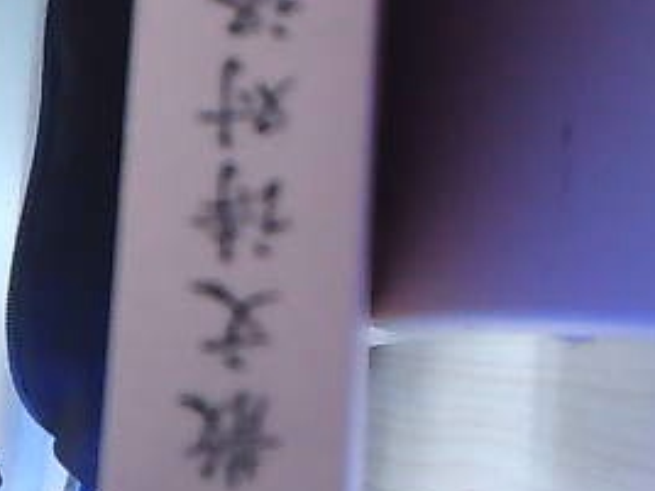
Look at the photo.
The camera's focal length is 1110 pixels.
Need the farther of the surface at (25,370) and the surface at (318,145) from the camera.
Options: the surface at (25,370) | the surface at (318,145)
the surface at (25,370)
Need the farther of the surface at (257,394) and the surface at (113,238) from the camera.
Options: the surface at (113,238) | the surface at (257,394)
the surface at (113,238)
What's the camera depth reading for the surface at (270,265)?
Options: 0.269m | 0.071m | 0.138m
0.071m
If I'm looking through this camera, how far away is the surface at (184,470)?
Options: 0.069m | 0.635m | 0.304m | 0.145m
0.069m
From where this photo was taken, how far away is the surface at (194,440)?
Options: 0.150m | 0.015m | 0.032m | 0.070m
0.070m
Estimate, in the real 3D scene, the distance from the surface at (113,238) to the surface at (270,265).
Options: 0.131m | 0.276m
0.276m
